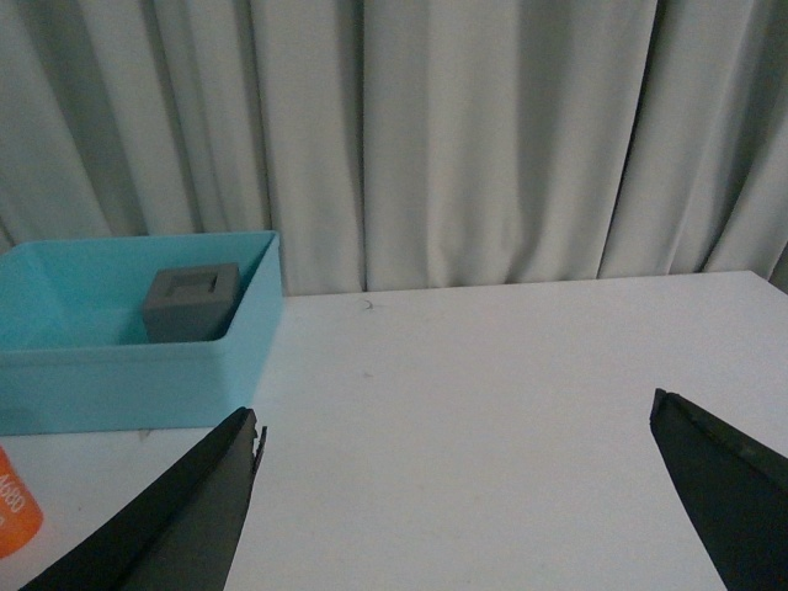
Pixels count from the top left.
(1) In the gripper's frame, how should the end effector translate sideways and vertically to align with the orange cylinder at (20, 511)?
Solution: Left: 10.8 in / down: 9.1 in.
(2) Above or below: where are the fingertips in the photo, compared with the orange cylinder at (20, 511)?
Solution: Above.
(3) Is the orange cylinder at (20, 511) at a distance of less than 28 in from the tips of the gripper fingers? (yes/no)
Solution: Yes.
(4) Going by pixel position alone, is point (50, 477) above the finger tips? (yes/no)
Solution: No.
